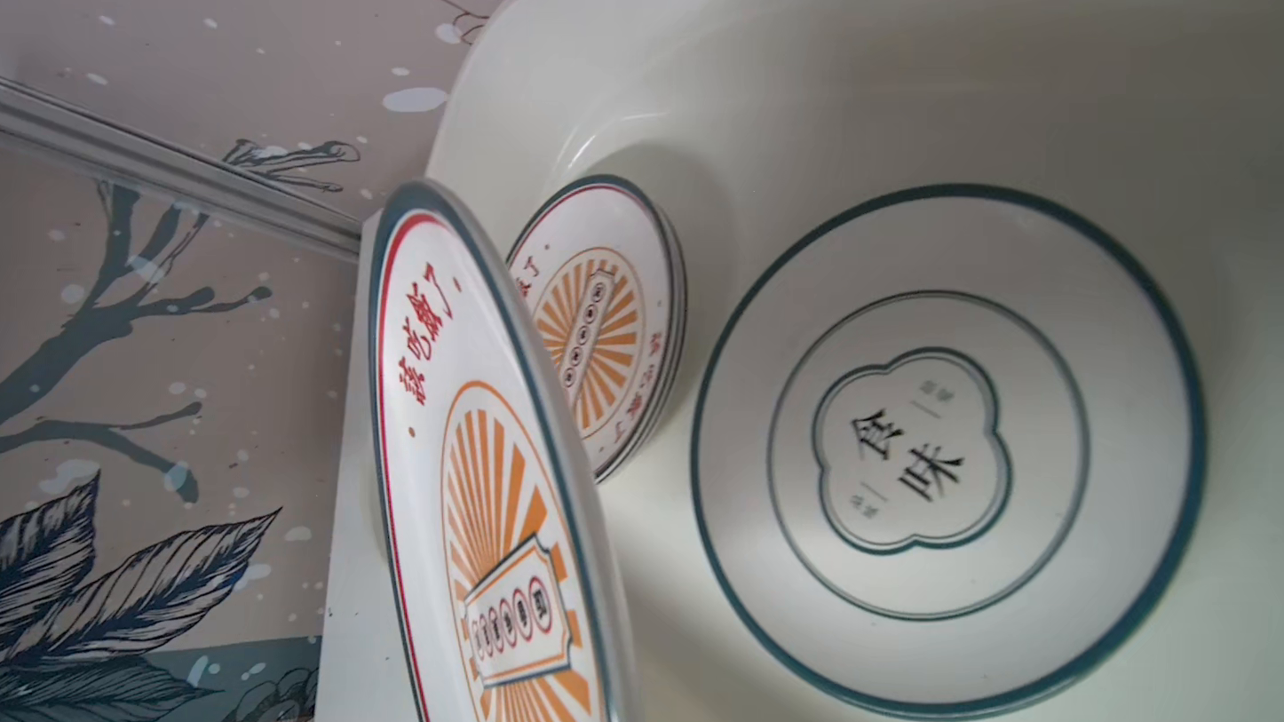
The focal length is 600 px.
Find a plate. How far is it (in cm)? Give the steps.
Location: (947, 436)
Endpoints: (948, 186), (948, 716)
Apparent size = 716 - 186 = 530 px
True size ≈ 17.3 cm
Distance = focal length · true size / apparent size = 600 · 17.3 / 530 = 19.6 cm
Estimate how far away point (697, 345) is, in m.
0.32
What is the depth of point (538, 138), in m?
0.40
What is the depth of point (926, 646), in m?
0.21
